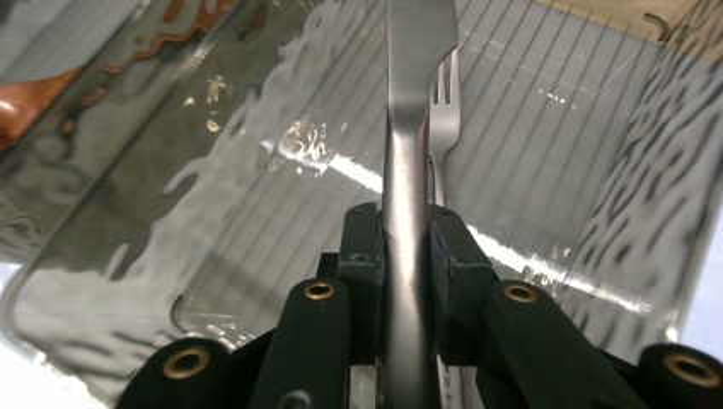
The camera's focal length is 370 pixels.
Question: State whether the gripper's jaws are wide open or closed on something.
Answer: Closed on something

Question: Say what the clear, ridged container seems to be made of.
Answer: It seems to be made of transparent plastic.

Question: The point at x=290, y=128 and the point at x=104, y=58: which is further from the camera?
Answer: Probably the point at x=290, y=128.

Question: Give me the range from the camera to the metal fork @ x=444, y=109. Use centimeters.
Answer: Depth: 18.7 centimeters.

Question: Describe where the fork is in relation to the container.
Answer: The fork is in the clear container.

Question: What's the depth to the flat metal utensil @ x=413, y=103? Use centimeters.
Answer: Depth: 9.9 centimeters.

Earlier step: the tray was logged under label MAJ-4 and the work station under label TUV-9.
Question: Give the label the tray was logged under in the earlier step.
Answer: MAJ-4

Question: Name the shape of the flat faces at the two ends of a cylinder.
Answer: The flat end faces of a right circular cylinder are circles.

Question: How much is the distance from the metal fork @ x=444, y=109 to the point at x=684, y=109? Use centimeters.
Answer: Just about 9.3 centimeters.

